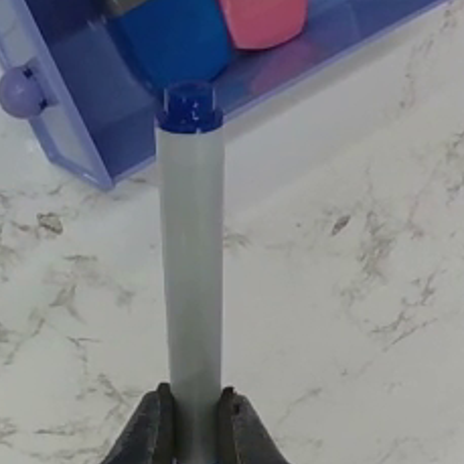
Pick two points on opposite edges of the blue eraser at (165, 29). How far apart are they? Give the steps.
Real size ≈ 4.5 cm
Edges: (121, 52), (217, 4)
Apparent size = √((217 − 121)² + (52 − 4)²) = 107 px
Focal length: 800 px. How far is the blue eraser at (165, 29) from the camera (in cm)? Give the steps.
Distance = focal length × real size / apparent size = 800 × 4.5 / 107 = 33.6 cm
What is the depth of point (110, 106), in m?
0.343
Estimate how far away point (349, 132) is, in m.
0.399
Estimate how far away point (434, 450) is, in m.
0.478
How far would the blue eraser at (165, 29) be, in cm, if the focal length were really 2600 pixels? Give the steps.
Distance = focal length × real size / apparent size = 2600 × 4.5 / 107 = 109.3 cm
